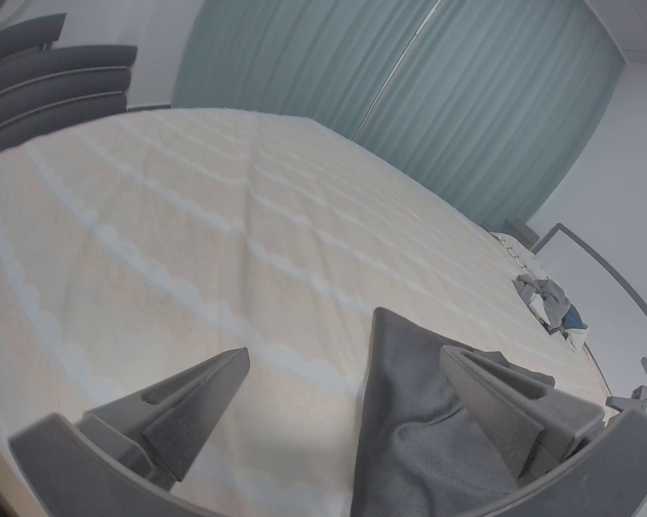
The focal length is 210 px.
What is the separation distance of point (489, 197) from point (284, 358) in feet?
6.295

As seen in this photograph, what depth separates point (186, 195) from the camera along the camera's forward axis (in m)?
0.183

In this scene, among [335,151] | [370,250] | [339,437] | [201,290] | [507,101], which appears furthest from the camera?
[507,101]

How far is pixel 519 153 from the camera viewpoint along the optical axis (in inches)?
42.43

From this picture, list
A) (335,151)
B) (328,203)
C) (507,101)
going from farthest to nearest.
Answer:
(507,101) → (335,151) → (328,203)

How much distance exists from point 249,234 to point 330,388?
0.475 feet

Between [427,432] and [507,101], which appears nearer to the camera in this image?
[427,432]

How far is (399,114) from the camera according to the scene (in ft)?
3.852

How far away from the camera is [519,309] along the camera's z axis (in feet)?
1.340

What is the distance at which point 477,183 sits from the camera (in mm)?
1309

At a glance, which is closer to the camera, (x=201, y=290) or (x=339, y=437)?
(x=339, y=437)

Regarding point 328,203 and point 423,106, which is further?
point 423,106

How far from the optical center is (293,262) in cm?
19.0

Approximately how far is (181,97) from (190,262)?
2131 mm

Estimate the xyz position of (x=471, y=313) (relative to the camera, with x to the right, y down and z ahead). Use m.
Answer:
(0.229, 0.089, 0.274)

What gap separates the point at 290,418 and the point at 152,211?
7.36 inches

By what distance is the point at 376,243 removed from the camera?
0.292m

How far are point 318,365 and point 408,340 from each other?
0.080 meters

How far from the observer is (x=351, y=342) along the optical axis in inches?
6.11

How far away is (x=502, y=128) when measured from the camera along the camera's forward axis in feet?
3.346

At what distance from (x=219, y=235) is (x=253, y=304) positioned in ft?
0.231

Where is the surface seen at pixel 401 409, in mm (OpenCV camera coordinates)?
(48, 98, 111)

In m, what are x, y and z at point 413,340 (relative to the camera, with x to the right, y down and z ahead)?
(0.076, 0.072, 0.163)
